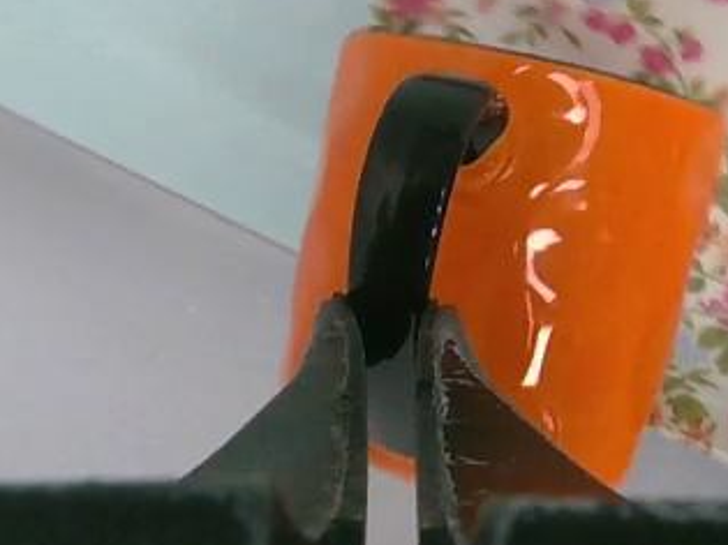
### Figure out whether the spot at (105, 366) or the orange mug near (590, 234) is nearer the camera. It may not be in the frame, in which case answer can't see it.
The orange mug near (590, 234) sits closer.

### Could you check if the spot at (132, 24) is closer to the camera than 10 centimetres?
no

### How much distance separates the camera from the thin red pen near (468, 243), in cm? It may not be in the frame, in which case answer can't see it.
can't see it

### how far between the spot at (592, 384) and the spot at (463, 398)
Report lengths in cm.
Just about 6 centimetres.

